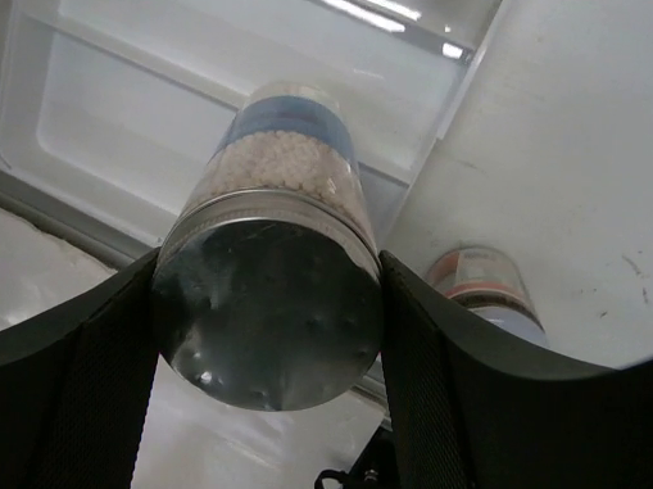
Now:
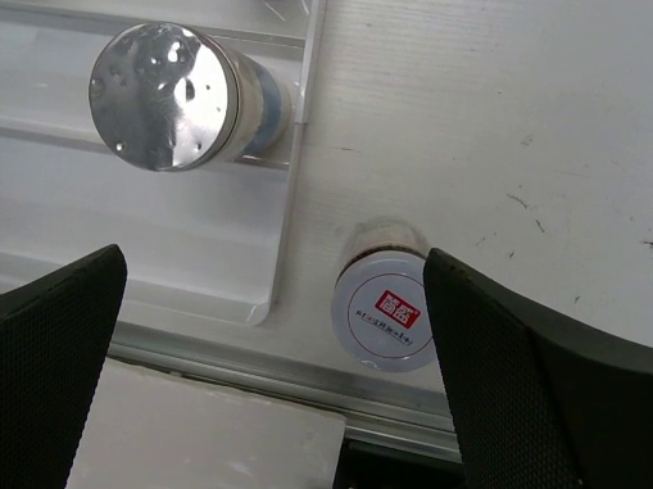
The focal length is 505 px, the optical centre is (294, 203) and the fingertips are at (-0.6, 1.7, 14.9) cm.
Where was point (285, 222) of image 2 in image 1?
[389, 226]
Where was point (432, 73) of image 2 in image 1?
[590, 111]
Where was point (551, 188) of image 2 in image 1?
out of view
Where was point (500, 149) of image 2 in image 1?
[634, 209]
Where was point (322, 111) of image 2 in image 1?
[460, 121]
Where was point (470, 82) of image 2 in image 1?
[628, 131]
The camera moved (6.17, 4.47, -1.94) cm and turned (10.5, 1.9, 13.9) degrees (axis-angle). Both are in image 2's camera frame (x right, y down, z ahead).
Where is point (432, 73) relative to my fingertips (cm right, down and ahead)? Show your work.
Match in image 1: (590, 111)
Lens distortion: small
Without the rotation = (590, 111) rotated by (-10.5, -1.9, -13.9) degrees = (542, 141)
Parallax in x = 542 − 432 = 110 px
Pixels from centre = 542 − 294 = 248 px
Depth = (focal length × move right − pixels from centre × move ahead) / parallax = (505 × 6.17 − 248 × (-1.94)) / 110 = (3115.85 − (-481.12)) / 110 = 3596.97 / 110 = 32.7 cm
Right of the camera = (x − centre x) × depth / focal length = (432 − 294) × 32.7 / 505 = 8.9 cm
Down from the camera = (y − centre y) × depth / focal length = (73 − 203) × 32.7 / 505 = -8.4 cm
Offset = (right, down, depth) − fingertips = (8.9, -8.4, 32.7) − (-0.6, 1.7, 14.9) = (9.5, -10.1, 17.8) cm
Between the fingers? no
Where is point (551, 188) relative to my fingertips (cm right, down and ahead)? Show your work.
Match in image 1: out of view, so can't triangulate
Depth by eye ≈ 31.9 cm
Right of the camera ≈ 16.4 cm
Down from the camera ≈ -1.0 cm
Offset = (right, down, depth) − fingertips = (16.4, -1.0, 31.9) − (-0.6, 1.7, 14.9) = (17.0, -2.7, 17.0) cm
Between the fingers? no
